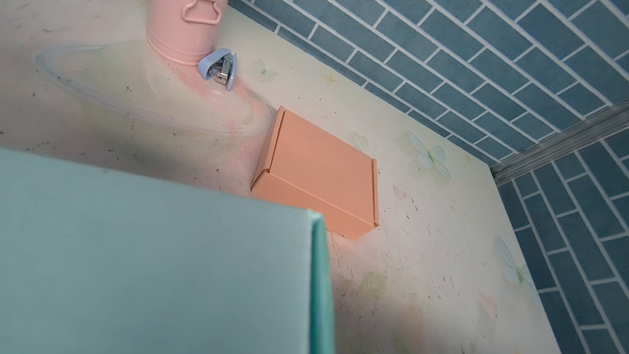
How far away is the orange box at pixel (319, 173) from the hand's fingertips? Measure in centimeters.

22.5

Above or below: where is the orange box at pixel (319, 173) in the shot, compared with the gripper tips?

above

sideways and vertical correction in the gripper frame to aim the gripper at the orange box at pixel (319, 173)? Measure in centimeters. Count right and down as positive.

[5.2, 6.8]

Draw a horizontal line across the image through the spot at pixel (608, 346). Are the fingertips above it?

yes

